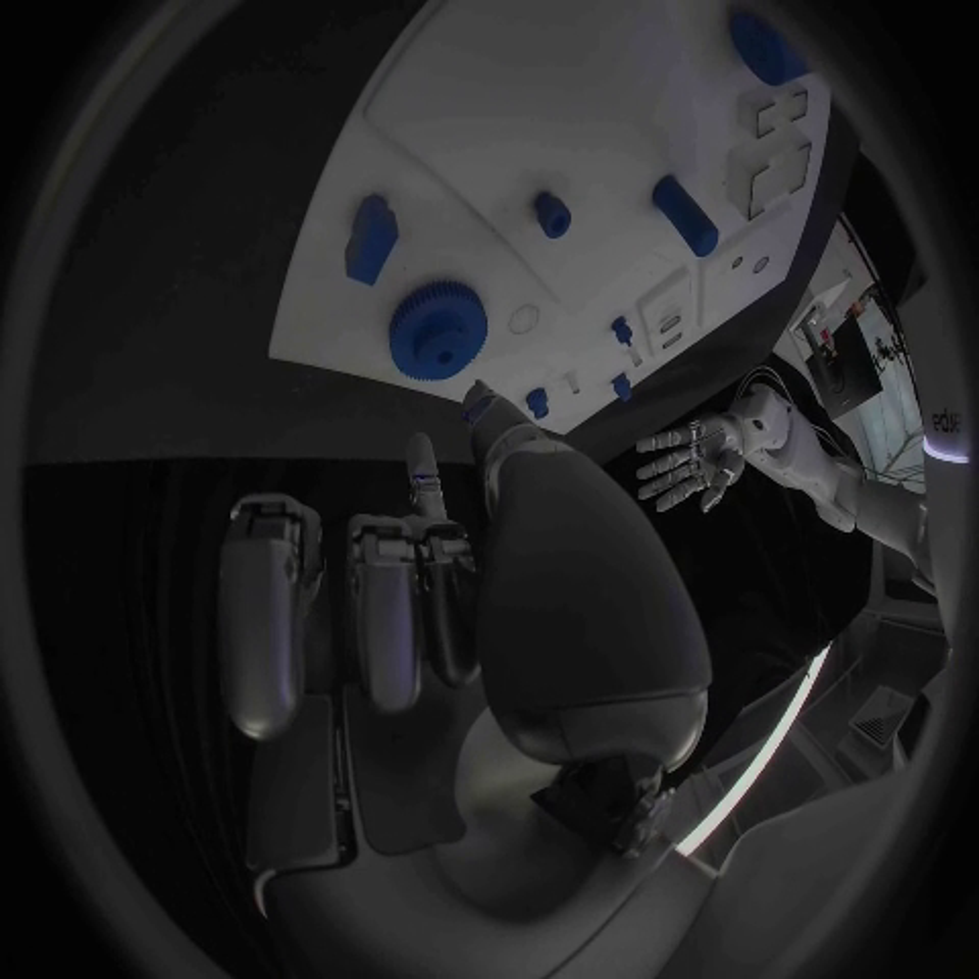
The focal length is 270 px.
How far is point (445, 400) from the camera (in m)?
0.236
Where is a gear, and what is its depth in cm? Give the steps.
Location: (439, 329)
Edges: (437, 282), (437, 380)
Apparent span = 380 - 282 = 98 px
Physical span: about 5.3 cm
Depth = focal length * physical span / apparent span = 270 * 5.3 / 98 = 14.6 cm
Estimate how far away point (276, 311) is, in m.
0.110
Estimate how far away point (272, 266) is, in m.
0.090
